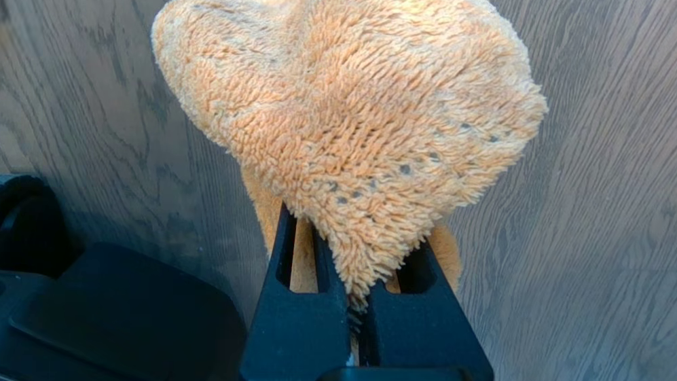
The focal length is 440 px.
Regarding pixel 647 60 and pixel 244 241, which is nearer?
pixel 647 60

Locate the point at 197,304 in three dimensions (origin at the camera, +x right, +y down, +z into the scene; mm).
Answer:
(-150, 121, 459)

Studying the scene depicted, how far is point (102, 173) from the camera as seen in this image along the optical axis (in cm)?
42.4

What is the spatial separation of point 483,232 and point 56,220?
16.90 inches

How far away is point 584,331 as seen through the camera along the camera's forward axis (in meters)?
0.440

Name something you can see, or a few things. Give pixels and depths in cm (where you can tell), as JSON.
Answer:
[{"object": "base housing", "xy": [39, 305], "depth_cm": 32.8}, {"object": "orange fluffy cloth", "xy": [358, 83]}]

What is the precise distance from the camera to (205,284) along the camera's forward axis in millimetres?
491

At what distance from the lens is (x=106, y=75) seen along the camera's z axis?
368 mm

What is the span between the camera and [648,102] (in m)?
0.323

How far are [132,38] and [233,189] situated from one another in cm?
16.2

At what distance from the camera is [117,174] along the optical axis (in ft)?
1.389

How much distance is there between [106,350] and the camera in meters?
0.342

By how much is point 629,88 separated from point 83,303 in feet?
1.505

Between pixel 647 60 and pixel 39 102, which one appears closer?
pixel 647 60

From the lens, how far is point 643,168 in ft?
1.149

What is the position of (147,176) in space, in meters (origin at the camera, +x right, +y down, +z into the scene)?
(-0.190, -0.014, 0.422)

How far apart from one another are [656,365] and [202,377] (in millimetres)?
438
